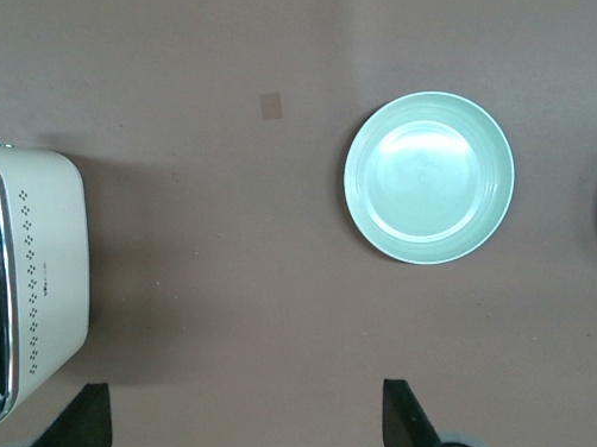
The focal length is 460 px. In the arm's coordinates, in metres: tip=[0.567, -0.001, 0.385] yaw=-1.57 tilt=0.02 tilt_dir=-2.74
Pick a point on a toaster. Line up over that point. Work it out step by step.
Toaster: pixel (37, 272)
Where the gripper would land: (267, 234)
Error right in the image ≈ -0.206 m
Error up in the image ≈ -0.009 m
Image right, in the arm's axes = (cos(yaw), sin(yaw)) = (cos(-1.57), sin(-1.57)) = (0.001, -1.000)
Image up, in the arm's axes = (-sin(yaw), cos(yaw)) = (1.000, 0.001)
Move = error right · image right + error up · image up = -0.206 · (0.001, -1.000) + (-0.009) · (1.000, 0.001) = (-0.009, 0.206) m
Goal = tip + move = (0.567, -0.001) + (-0.009, 0.206) = (0.558, 0.205) m
Distance to move = √((-0.009)² + 0.206²) = 0.206 m
Already lined up (within 0.02 m)? 0.206 ≥ 0.02, so no
